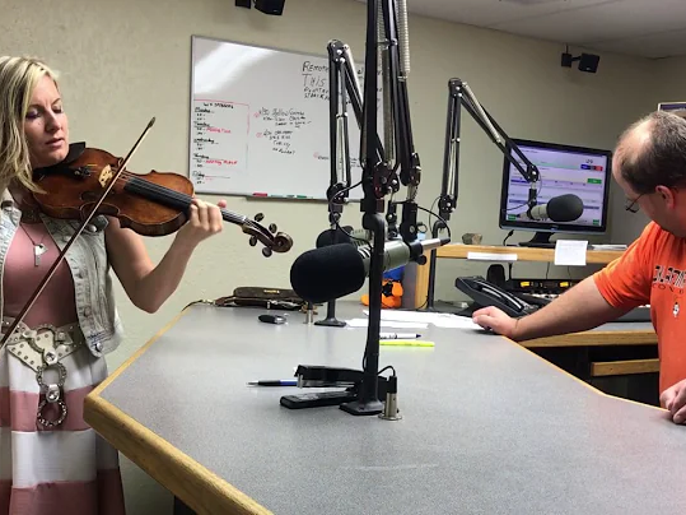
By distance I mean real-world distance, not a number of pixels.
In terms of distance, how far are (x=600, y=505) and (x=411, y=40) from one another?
3253mm

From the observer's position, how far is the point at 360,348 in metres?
1.70

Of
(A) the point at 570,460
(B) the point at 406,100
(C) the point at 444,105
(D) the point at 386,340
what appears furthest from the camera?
(C) the point at 444,105

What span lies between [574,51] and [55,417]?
12.1ft

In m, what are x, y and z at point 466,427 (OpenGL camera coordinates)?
(0.18, -0.25, -1.08)

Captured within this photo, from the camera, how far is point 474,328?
2.12 meters

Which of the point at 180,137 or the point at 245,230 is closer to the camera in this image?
the point at 245,230

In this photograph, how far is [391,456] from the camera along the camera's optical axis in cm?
93

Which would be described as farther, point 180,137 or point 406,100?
point 180,137

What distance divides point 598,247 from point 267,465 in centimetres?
259

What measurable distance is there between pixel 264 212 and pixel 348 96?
1.36 meters

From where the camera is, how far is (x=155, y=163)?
3181 mm

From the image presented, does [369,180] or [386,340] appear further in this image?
[386,340]

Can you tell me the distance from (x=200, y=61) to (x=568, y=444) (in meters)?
2.61

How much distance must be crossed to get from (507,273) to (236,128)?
67.6 inches

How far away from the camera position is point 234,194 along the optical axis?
332 centimetres

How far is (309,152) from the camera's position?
3.46 metres

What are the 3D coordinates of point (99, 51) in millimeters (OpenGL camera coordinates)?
(-1003, 848, -3038)

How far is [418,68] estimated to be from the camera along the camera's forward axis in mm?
3752

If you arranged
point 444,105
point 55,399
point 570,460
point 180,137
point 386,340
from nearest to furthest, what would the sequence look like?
point 570,460, point 55,399, point 386,340, point 180,137, point 444,105

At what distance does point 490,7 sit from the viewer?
11.5 ft

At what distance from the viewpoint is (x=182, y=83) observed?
318cm

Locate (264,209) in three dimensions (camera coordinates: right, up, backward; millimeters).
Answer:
(-365, 221, -3396)
